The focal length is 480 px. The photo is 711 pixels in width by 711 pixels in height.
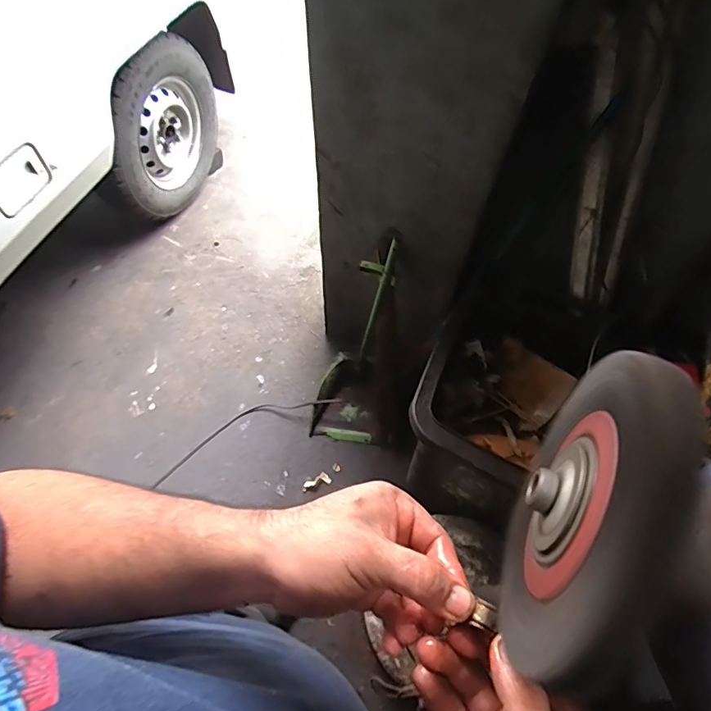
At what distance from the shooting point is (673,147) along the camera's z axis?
812 millimetres

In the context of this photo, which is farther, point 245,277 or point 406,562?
point 245,277

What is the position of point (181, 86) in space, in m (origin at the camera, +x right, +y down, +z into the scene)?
(-0.758, -1.173, 2.076)

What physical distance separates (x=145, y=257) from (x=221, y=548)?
2.126 metres

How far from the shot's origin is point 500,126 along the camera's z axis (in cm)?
76.1

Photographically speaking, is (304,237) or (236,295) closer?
(236,295)

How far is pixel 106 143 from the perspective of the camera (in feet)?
5.220

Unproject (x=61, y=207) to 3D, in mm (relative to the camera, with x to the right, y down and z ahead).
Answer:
(-934, -469, 1522)

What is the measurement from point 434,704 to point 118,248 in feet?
8.552

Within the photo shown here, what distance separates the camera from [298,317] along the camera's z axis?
1884mm

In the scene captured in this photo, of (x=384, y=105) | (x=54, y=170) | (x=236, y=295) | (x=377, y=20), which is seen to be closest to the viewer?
(x=377, y=20)

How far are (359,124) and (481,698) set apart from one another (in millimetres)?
913

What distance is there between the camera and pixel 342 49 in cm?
81.4

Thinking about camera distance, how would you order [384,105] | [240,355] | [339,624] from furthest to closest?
[240,355] > [339,624] > [384,105]

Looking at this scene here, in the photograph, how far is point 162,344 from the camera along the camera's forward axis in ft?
6.078

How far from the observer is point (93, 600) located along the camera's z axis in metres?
0.304

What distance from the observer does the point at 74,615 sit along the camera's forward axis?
309mm

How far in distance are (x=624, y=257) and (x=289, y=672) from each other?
0.989m

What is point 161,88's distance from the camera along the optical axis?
1.964 m

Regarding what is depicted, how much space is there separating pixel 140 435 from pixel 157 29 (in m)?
1.389

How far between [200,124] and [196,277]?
83.5 cm

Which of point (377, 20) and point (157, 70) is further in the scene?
point (157, 70)

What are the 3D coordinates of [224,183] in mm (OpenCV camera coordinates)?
(-678, -892, 2470)
